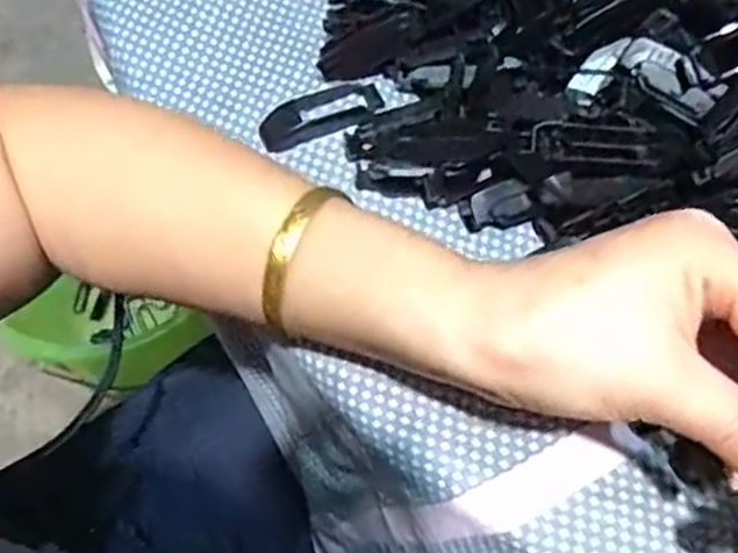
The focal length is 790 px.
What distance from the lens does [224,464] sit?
55.3 centimetres

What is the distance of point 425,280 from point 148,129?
12.6 cm

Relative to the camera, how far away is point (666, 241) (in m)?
0.22

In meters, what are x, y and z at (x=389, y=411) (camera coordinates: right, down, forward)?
(0.008, 0.053, 0.304)

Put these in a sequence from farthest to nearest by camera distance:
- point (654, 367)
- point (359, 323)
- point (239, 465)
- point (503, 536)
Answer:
point (239, 465)
point (503, 536)
point (359, 323)
point (654, 367)

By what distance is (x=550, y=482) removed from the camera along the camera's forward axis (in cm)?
29.3

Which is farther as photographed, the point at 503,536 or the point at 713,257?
the point at 503,536

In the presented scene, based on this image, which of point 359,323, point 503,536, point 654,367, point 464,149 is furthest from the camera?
point 464,149

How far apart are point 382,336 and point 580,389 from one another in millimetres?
64

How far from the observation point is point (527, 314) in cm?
22.0

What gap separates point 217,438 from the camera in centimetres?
55.1

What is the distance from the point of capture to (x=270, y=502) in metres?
0.56

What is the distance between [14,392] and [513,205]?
0.98m

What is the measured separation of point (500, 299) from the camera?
0.23 metres

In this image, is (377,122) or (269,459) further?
(269,459)

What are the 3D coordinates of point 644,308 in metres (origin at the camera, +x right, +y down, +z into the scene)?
(0.074, 0.009, 0.215)

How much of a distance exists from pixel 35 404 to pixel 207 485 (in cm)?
68.4

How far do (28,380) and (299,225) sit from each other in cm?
97.5

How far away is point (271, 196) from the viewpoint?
0.29 m

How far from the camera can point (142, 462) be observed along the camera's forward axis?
1.773 feet

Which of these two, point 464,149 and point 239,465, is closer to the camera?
point 464,149

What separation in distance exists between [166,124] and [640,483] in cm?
22.3

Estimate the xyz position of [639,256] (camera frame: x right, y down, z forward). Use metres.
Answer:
(0.075, -0.005, 0.222)
